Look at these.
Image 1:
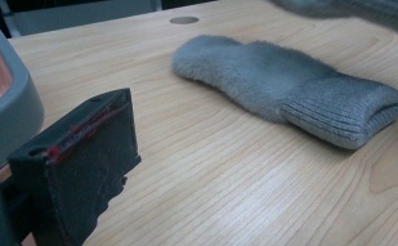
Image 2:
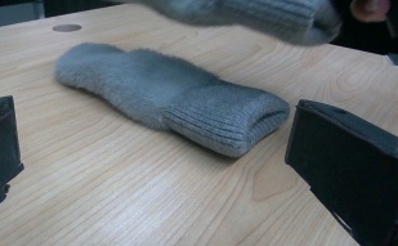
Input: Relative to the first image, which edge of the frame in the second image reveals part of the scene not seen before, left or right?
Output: right
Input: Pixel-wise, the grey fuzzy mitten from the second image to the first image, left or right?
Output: right
